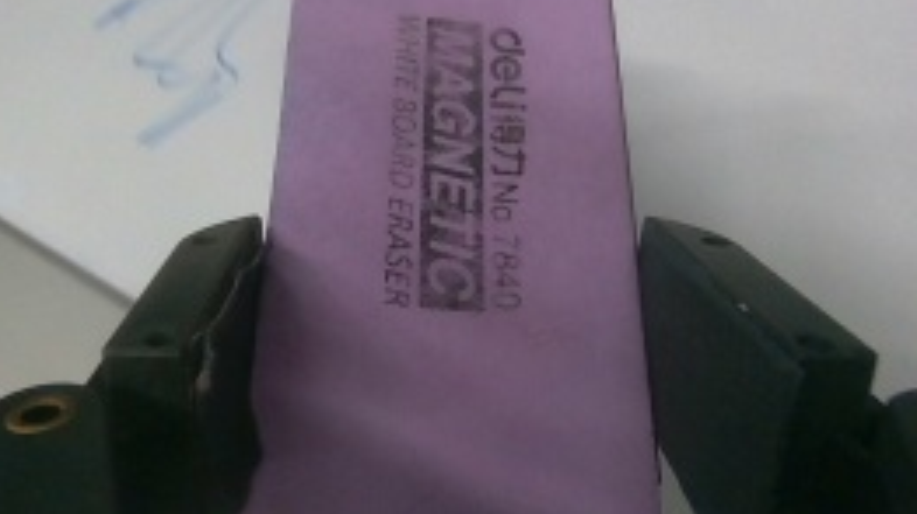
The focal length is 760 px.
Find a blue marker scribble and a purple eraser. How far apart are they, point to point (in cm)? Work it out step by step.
Blue marker scribble: at (197, 1), depth ≈ 30.6 cm
Purple eraser: at (453, 414), depth ≈ 8.8 cm
Offset in the image plane ≈ 14.0 cm
Depth offset = 30.6 - 8.8 = 21.8 cm
Straight-line distance = √(offset in the image plane² + depth offset²) = √(14.0² + 21.8²) = 25.9 cm
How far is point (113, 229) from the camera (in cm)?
25.5
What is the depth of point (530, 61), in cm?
10.7
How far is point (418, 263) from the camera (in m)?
0.094
